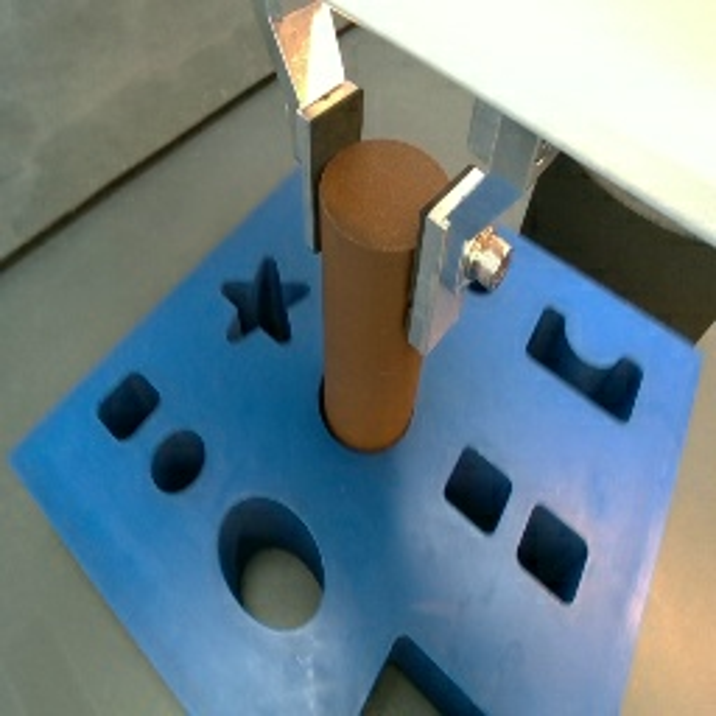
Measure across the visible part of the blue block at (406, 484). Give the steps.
True size ~ 25.3 cm
Edge pixels: (65, 401), (655, 545)
Apparent size = sqrt((655 - 65)**2 + (545 - 401)**2) = 607 px
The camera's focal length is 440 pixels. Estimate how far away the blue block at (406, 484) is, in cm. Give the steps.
Depth = focal length * true size / apparent size = 440 * 25.3 / 607 = 18.3 cm
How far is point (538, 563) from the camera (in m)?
0.20
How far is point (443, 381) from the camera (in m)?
0.20
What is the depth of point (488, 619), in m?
0.16
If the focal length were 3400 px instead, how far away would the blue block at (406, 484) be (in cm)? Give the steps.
Depth = focal length * true size / apparent size = 3400 * 25.3 / 607 = 141.7 cm
